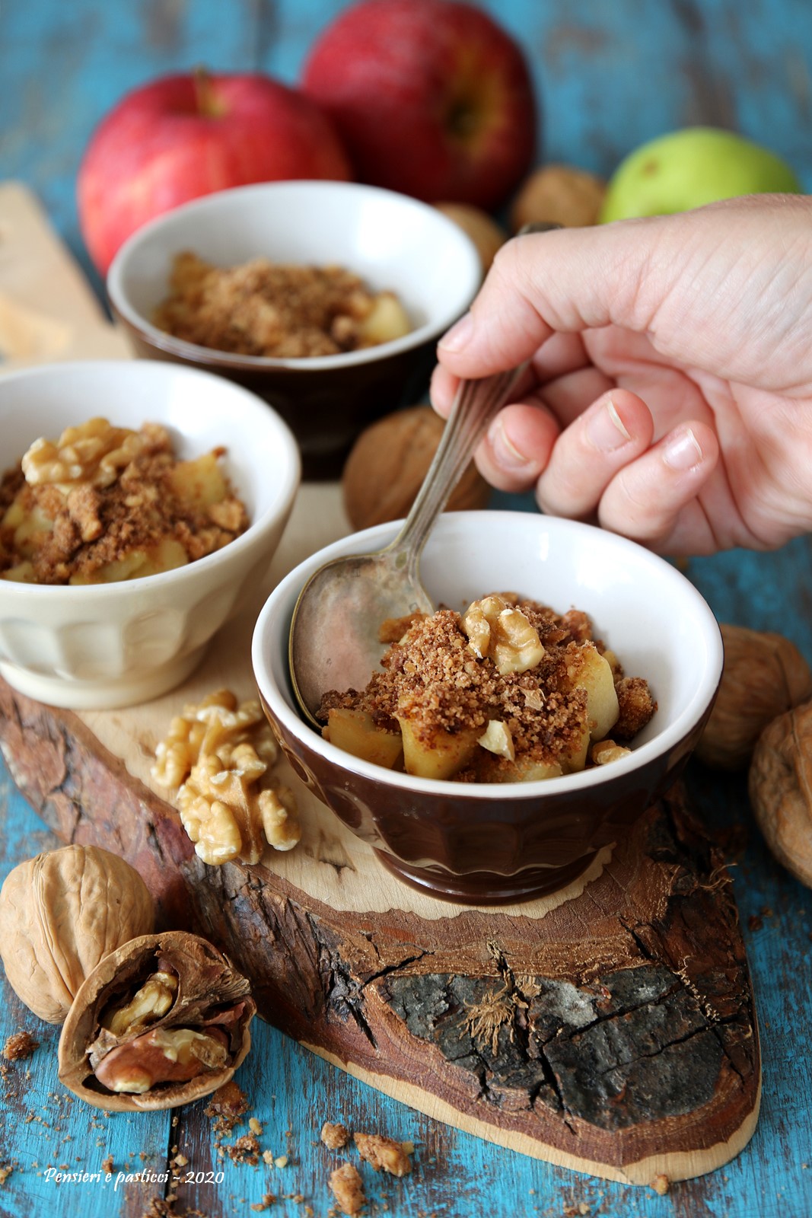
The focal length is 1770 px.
- Give the true size of the apple crumble dessert @ (x=492, y=696) along its longest axis. Answer in cm. Roughly is fine.
- 7 cm
- how wide would u say the brown ceramic bowl @ (x=527, y=811) is
Answer in cm. Roughly is fine.
- 9 cm
- I need to know which is nearer the camera, the red apple @ (x=195, y=149) or the apple crumble dessert @ (x=492, y=696).
- the apple crumble dessert
- Please give distance of the metal spoon @ (x=390, y=570) from the apple crumble dessert @ (x=492, y=696). Answer in cm. Roughly is fine.
- 5 cm
